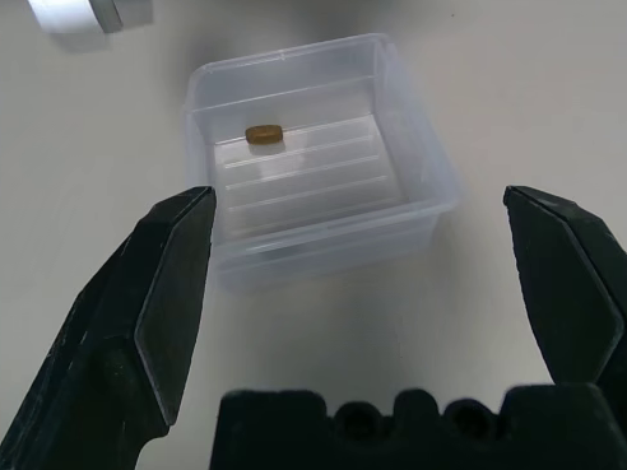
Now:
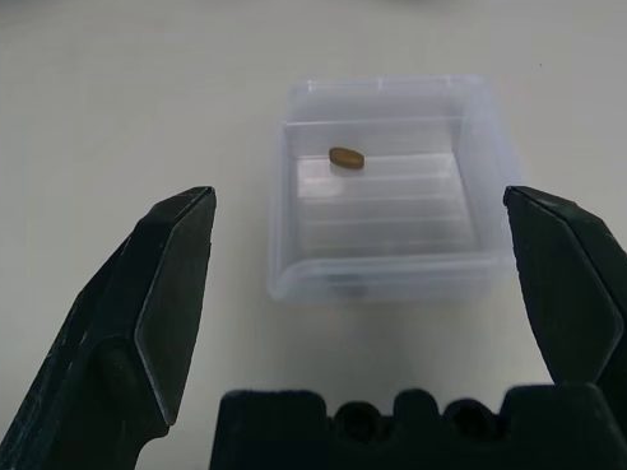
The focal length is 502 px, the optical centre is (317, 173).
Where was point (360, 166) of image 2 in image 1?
[278, 140]
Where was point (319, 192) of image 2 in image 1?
[240, 175]
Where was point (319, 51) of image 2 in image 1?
[224, 34]
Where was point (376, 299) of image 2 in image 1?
[313, 271]
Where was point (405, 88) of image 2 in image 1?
[313, 56]
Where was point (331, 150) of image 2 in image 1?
[248, 131]
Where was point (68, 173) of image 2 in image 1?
out of view
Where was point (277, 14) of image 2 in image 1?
[176, 3]
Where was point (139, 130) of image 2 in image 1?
[44, 143]
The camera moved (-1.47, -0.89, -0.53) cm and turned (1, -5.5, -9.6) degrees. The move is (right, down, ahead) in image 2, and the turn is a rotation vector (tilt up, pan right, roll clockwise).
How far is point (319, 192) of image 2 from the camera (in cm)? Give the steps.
In image 1: (240, 175)
Lens distortion: small
With the camera's turn undone = (240, 175) rotated by (-1, 5.5, 9.6) degrees = (289, 175)
Parallax in x = 289 − 319 = -30 px
Pixels from centre = 289 − 317 = -28 px
Depth = (focal length × move right − pixels from centre × move ahead) / parallax = (502 × (-1.47) − (-28) × (-0.53)) / (-30) = (-737.94 − 14.84) / (-30) = -752.78 / (-30) = 25.1 cm
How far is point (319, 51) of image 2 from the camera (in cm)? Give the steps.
In image 1: (224, 34)
Lens distortion: small
With the camera's turn undone = (224, 34) rotated by (-1, 5.5, 9.6) degrees = (296, 35)
Parallax in x = 296 − 319 = -23 px
Pixels from centre = 296 − 317 = -21 px
Depth = (focal length × move right − pixels from centre × move ahead) / parallax = (502 × (-1.47) − (-21) × (-0.53)) / (-23) = (-737.94 − 11.13) / (-23) = -749.07 / (-23) = 32.6 cm
